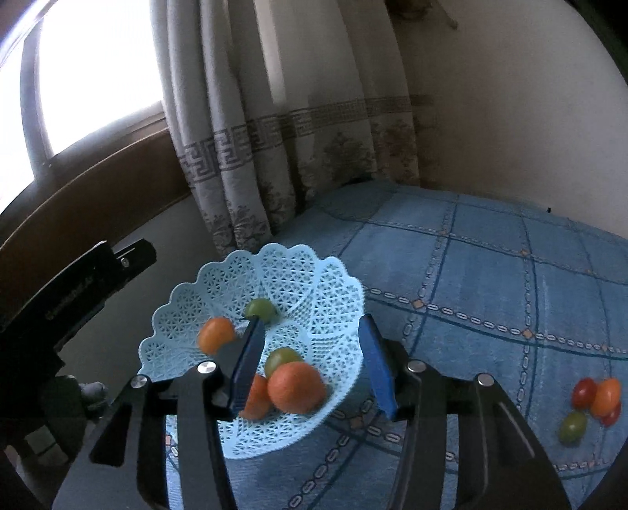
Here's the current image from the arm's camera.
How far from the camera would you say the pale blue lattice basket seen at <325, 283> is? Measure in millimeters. Approximately 234 mm
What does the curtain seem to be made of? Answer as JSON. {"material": "fabric"}
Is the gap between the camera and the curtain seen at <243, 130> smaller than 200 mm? No
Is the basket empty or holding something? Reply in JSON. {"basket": "holding something"}
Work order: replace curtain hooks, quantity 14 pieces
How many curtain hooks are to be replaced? 14 pieces
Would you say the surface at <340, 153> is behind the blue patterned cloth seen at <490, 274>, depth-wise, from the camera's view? Yes
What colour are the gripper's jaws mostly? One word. Black
